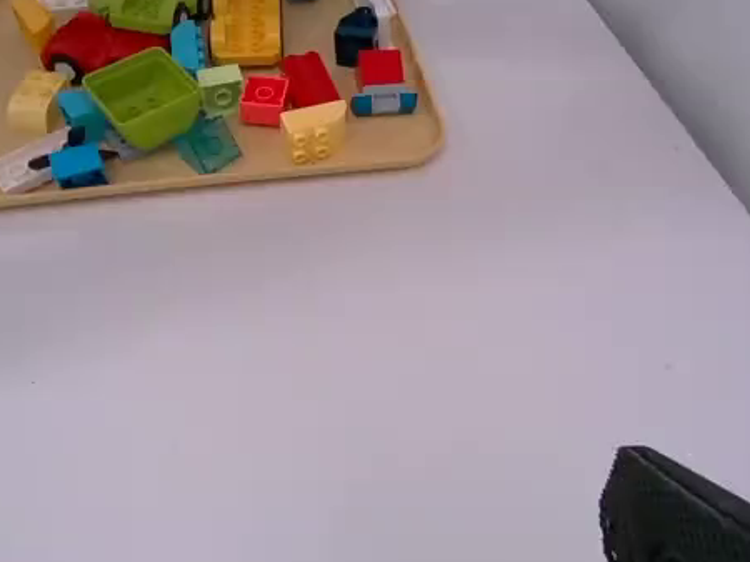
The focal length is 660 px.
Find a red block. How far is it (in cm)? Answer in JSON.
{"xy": [312, 85], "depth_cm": 48.5}
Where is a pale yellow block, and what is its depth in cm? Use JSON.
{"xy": [315, 130], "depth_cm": 45.0}
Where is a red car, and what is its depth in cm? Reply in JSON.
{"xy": [85, 44], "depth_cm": 51.3}
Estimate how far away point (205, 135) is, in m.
0.468
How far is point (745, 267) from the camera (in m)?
0.411
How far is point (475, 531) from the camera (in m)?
0.318
